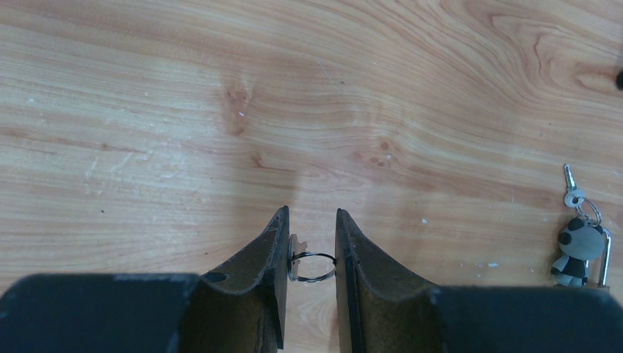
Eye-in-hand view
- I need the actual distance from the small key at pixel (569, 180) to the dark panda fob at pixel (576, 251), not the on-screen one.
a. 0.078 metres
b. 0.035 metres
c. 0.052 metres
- c.
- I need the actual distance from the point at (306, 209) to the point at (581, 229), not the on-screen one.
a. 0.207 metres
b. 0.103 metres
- a.
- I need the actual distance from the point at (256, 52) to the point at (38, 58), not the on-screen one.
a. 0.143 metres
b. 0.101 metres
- b.
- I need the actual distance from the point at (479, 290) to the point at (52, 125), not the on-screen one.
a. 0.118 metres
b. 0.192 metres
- b.
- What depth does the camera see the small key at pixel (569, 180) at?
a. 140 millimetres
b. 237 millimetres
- b.
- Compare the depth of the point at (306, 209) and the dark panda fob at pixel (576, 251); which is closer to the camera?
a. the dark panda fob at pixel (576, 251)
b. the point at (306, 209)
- b.
